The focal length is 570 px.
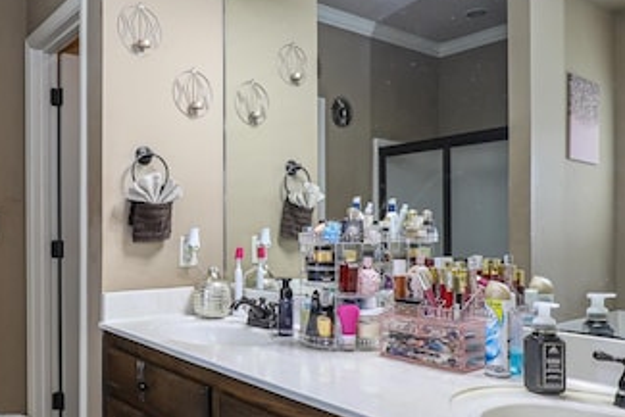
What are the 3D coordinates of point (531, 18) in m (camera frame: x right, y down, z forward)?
(0.54, -0.48, 1.60)

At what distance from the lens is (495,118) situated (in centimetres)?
166

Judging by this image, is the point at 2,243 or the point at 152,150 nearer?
the point at 152,150

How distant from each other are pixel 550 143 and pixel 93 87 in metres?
1.48

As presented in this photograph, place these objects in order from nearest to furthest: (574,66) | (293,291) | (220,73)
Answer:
(574,66), (293,291), (220,73)

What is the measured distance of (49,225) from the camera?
8.40 ft

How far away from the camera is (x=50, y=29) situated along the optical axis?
2350 mm

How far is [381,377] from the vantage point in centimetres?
130

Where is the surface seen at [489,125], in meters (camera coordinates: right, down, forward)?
(0.46, -0.22, 1.67)

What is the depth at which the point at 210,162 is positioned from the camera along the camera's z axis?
2259 mm

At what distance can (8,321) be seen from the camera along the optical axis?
251 centimetres

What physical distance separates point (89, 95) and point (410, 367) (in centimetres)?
146

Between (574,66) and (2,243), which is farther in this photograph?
(2,243)

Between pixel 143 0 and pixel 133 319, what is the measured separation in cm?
118

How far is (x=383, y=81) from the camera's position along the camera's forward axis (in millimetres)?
1946

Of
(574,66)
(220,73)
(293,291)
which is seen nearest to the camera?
(574,66)

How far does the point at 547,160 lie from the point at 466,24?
453 mm

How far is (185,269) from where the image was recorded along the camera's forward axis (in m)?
2.16

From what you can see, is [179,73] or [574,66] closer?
[574,66]

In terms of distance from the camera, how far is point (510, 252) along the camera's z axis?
1587mm

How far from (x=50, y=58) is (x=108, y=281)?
4.32 feet

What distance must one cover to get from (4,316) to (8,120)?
37.3 inches

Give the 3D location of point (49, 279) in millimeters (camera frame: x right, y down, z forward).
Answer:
(-1269, 344, 2557)
